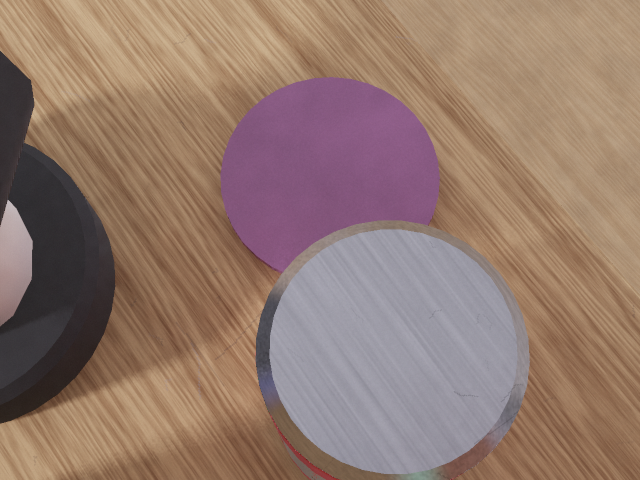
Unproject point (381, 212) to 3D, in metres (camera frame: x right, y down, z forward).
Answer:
(0.024, -0.011, 0.380)

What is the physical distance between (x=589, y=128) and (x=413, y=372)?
1.162m

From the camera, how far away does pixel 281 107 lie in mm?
394

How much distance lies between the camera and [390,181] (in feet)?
1.259

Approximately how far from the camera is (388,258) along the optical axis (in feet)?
0.865

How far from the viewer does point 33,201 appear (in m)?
0.350

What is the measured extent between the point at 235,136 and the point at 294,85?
33mm

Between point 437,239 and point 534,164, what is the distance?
3.616 feet

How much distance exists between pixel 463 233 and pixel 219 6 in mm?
143

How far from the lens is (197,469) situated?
355 millimetres

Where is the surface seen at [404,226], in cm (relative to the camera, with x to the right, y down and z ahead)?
(2.4, -0.4, 26.8)

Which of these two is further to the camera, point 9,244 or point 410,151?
point 410,151

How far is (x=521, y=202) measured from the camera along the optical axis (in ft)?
1.262

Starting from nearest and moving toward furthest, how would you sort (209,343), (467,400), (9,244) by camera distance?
1. (467,400)
2. (9,244)
3. (209,343)

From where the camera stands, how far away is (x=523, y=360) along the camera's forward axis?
0.257 meters

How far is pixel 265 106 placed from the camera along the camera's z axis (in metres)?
0.394

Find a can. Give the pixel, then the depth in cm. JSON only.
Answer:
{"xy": [391, 355], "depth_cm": 25.6}

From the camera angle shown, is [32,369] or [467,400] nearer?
[467,400]
